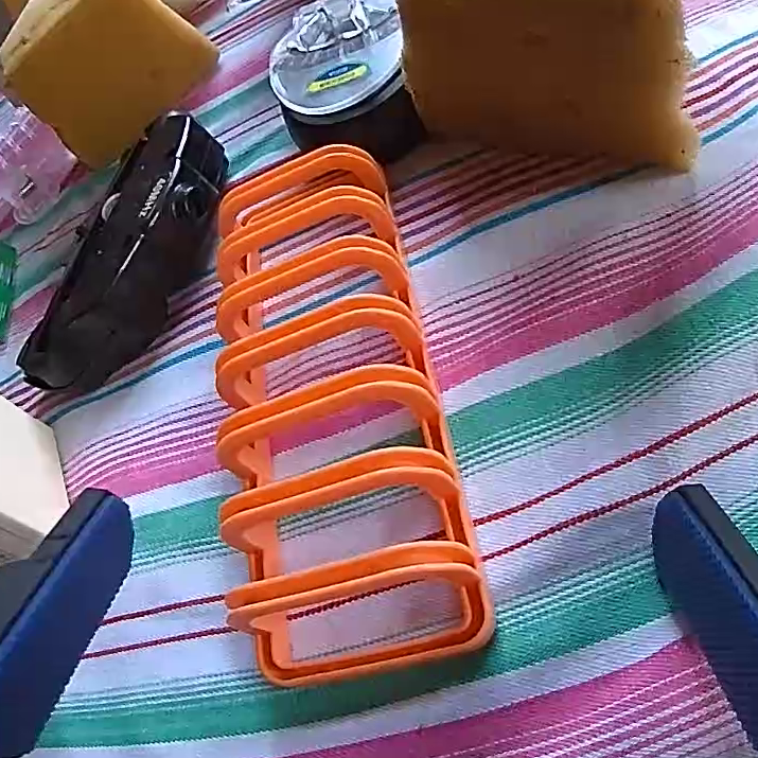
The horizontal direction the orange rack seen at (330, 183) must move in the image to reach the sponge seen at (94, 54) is left.
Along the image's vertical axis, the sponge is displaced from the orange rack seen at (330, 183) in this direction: up.
